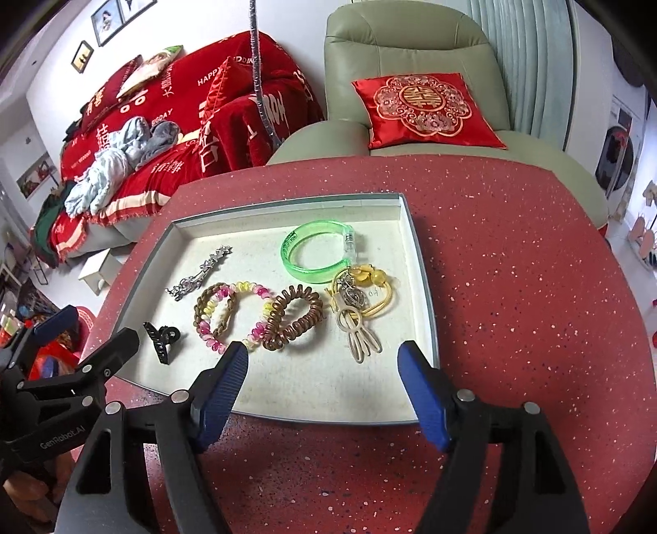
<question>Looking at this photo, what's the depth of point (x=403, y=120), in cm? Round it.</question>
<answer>57 centimetres</answer>
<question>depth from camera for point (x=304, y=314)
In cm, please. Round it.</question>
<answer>21 centimetres</answer>
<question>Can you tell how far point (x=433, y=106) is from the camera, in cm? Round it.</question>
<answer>56 centimetres</answer>
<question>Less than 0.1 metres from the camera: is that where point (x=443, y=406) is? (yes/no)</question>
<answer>yes</answer>
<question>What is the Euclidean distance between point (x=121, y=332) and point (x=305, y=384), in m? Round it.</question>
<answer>0.13 metres</answer>
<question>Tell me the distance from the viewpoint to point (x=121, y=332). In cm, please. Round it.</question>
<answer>12 centimetres</answer>
